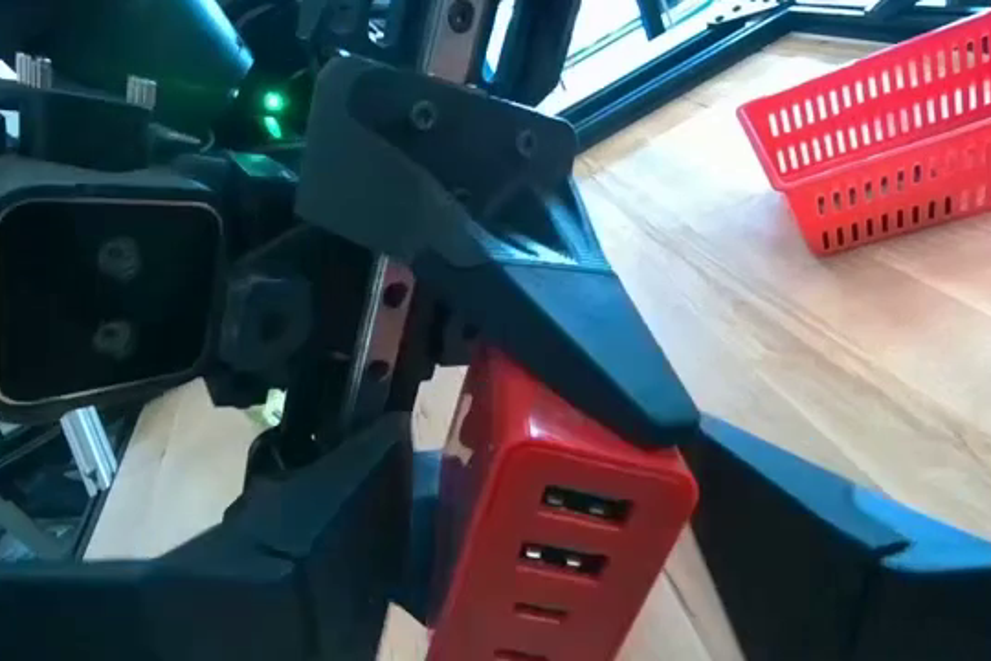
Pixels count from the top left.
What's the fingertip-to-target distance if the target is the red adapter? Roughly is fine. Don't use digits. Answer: Three centimetres.
